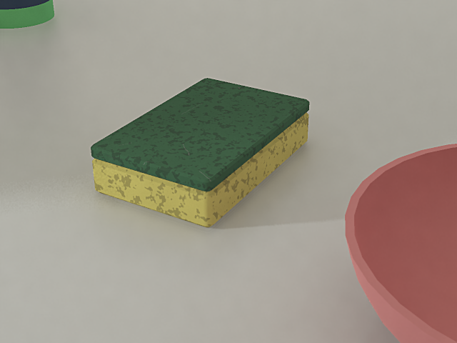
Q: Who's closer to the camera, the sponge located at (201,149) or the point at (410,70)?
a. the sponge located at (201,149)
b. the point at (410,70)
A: a. the sponge located at (201,149)
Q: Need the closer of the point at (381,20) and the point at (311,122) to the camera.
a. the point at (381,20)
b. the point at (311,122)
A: b. the point at (311,122)
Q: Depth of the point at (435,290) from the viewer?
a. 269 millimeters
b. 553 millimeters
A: a. 269 millimeters
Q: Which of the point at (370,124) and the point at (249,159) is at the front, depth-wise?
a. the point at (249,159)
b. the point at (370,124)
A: a. the point at (249,159)
